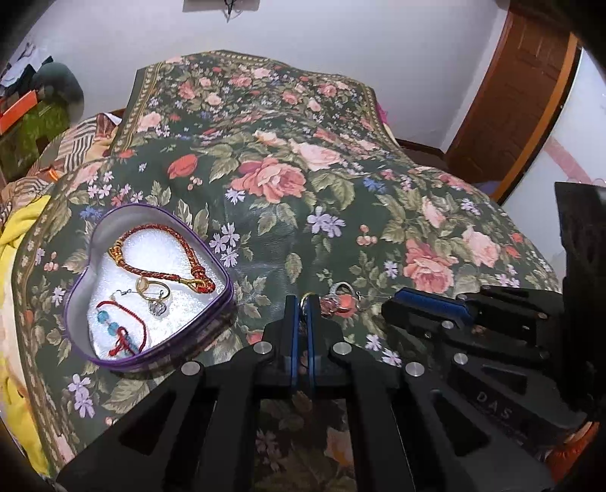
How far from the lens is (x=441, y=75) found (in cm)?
124.5

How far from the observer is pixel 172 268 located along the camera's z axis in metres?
0.12

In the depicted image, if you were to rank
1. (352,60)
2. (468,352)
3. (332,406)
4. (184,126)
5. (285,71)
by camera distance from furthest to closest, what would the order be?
1. (352,60)
2. (285,71)
3. (184,126)
4. (332,406)
5. (468,352)

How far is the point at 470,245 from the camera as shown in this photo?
0.624ft

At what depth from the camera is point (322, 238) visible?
0.554 feet

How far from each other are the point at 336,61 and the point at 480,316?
5.139 feet

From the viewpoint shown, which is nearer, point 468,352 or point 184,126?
point 468,352

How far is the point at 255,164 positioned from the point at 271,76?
540 mm

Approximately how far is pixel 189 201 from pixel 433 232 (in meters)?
0.22

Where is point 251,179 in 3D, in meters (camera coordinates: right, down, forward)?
(-0.041, -0.051, 0.176)

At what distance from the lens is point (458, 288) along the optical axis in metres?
0.17

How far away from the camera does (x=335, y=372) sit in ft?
0.23

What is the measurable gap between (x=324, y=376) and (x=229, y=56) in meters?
0.79

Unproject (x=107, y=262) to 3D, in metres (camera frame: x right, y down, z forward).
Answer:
(-0.119, 0.011, 0.104)

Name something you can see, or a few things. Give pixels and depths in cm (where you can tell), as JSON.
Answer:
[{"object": "red braided bracelet", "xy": [159, 261]}, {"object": "floral bedspread", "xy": [288, 212], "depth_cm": 16.5}, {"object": "gold ring", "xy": [305, 297]}, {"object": "wooden door", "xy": [511, 95]}]

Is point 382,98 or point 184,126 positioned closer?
point 184,126

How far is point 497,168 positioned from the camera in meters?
1.27

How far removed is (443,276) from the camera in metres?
0.18
